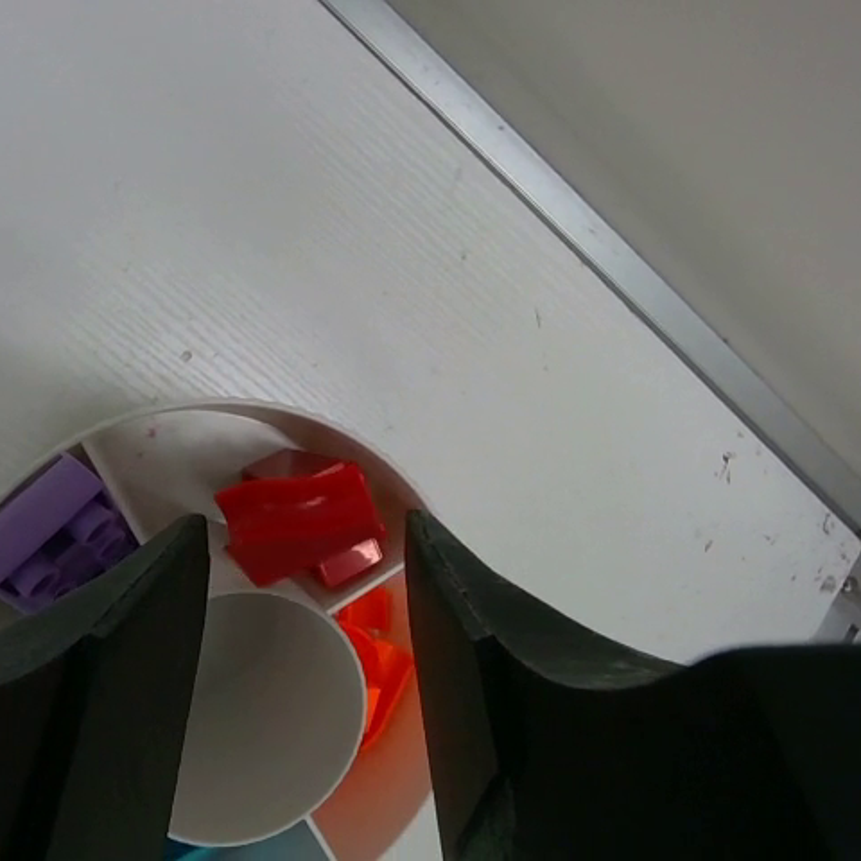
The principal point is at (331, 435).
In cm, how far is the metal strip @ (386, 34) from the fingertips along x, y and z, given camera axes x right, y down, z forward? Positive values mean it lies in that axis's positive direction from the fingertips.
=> (2.8, -18.9, 15.0)
